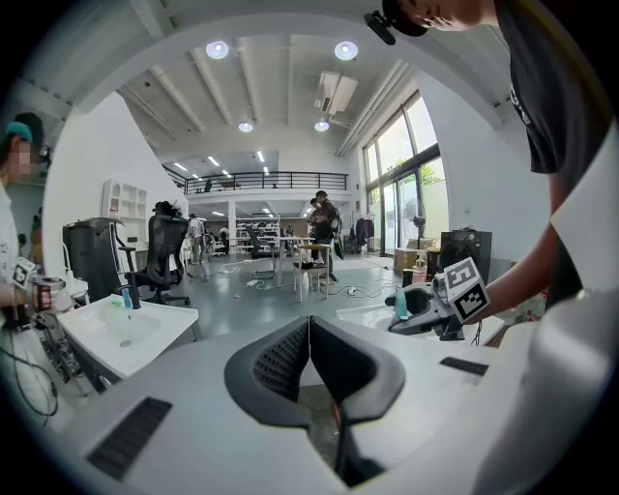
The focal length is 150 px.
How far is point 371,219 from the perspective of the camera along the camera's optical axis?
5344mm

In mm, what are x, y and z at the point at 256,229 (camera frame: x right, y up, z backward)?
(-2356, 707, -6304)

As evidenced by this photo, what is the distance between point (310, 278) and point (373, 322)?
2150mm

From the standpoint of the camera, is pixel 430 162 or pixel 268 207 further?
pixel 268 207

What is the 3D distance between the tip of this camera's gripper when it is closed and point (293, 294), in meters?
2.010

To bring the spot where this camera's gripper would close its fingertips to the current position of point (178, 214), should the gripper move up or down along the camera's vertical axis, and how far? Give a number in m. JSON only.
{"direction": "up", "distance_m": 0.356}

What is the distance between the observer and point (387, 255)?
186.01 inches

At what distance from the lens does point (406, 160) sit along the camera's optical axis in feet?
10.871

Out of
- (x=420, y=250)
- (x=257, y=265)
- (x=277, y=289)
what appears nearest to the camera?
(x=277, y=289)

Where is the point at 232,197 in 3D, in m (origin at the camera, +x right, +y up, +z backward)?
(-3.354, 2.085, -5.800)

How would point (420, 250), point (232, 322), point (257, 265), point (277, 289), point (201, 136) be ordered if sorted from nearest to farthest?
point (232, 322)
point (277, 289)
point (420, 250)
point (257, 265)
point (201, 136)

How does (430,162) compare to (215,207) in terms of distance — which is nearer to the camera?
(430,162)

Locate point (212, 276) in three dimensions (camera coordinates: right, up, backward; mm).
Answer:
(-2090, -660, -2783)

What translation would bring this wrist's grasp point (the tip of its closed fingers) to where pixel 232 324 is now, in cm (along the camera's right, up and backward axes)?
(-76.1, -72.2, -112.8)

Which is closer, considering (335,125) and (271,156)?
(335,125)

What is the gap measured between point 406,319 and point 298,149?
7576 millimetres

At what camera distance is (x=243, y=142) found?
5.735 m

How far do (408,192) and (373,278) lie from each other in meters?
2.851

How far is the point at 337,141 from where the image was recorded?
20.709 feet

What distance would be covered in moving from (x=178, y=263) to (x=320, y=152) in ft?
23.397

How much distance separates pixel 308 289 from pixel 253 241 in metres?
1.368

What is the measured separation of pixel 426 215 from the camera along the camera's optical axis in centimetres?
307.4

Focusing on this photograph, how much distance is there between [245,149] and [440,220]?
308.86 inches

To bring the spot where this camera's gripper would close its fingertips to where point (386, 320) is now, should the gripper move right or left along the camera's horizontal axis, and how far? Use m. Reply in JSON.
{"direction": "right", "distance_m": 0.291}

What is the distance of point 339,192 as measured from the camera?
647.4 cm

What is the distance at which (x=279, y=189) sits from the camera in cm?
601.8

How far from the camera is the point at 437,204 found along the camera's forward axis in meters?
2.706
